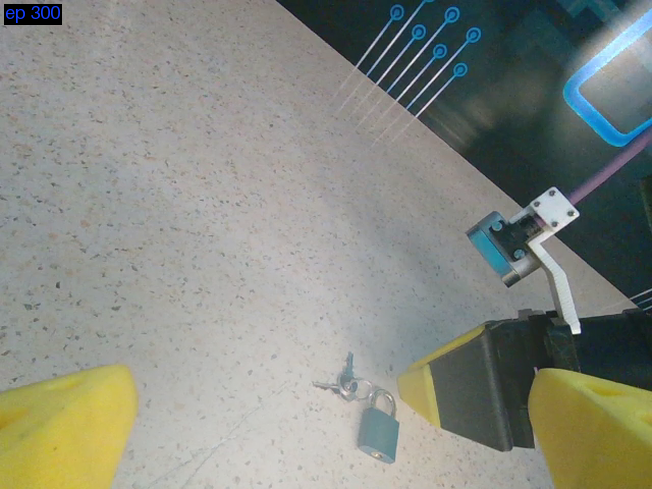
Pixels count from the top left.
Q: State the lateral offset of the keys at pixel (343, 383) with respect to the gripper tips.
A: Around 0.008 m right.
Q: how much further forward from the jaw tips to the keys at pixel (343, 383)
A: I'd say 0.120 m.
